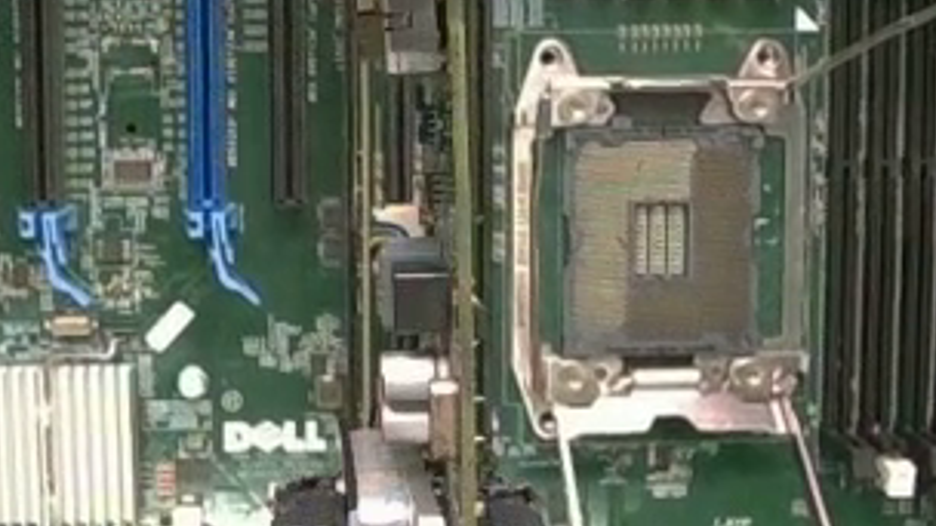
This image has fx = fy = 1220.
**which way does the motherboard located at [112, 164] need to move to get to the CPU socket located at [654, 189]? left or right?**
right

**Would the gripper, opening to 5 cm, be wide enough for the CPU socket located at [654, 189]? (yes/no)**
no

